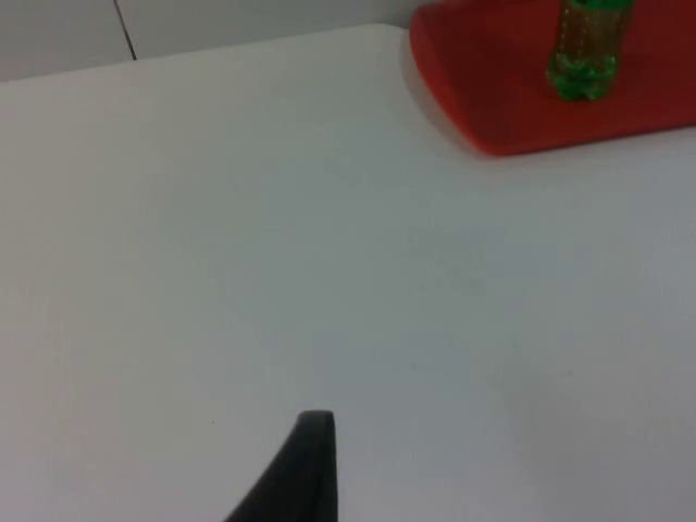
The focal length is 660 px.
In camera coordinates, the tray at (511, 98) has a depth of twenty-six inches.
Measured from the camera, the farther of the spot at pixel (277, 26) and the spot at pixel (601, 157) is the spot at pixel (277, 26).
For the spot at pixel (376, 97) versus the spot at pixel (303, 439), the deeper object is the spot at pixel (376, 97).
